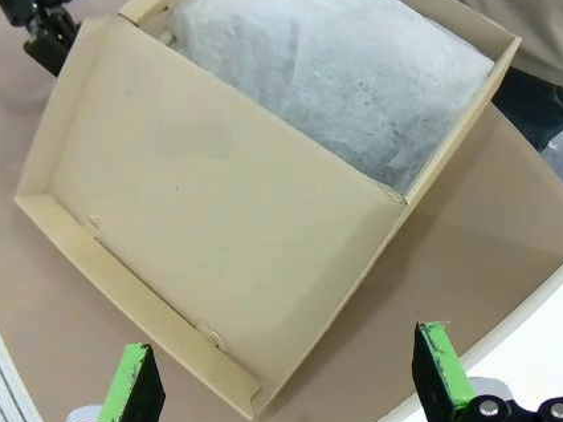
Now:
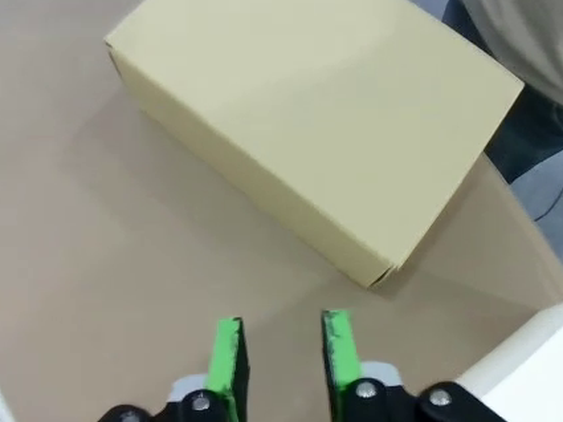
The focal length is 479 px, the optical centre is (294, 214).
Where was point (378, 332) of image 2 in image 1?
[406, 288]
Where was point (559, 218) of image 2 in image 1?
out of view
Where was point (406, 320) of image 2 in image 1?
[434, 274]
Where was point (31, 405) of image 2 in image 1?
[54, 388]
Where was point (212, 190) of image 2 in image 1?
hidden
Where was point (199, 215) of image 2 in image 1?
hidden
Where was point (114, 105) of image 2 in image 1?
hidden
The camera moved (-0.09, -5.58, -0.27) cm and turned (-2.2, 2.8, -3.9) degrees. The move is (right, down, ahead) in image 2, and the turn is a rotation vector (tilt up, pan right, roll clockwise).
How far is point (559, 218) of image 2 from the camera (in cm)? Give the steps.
Match in image 1: out of view, so can't triangulate
Depth ≈ 142.7 cm
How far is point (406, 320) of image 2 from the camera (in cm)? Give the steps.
Match in image 1: (434, 274)
Lens distortion: small
Without the rotation = (434, 274) rotated by (2.2, -2.8, 3.9) degrees = (405, 263)
Disparity in y = 263 - 320 = -57 px
Pixels from centre = 263 - 214 = 49 px
Depth = (focal length * move down - pixels from centre * move ahead) / disparity = (479 * (-5.58) - 49 * (-0.27)) / (-57) = (-2672.82 - (-13.23)) / (-57) = -2659.59 / (-57) = 46.7 cm
